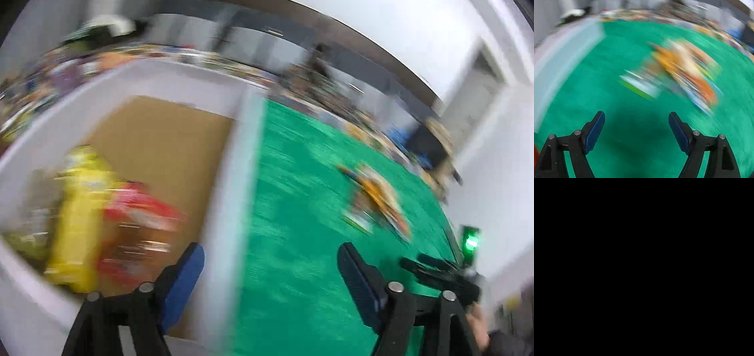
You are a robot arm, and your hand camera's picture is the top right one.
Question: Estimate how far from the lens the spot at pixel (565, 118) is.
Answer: 16.2 centimetres

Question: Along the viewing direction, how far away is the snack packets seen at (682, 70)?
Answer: 18.4 centimetres

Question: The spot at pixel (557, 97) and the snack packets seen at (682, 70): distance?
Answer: 31.7 centimetres

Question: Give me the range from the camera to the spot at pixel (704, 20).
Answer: 64.8 centimetres

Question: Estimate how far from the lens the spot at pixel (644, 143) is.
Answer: 14.5 centimetres

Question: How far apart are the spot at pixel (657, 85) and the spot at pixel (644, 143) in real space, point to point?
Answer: 11.8 centimetres

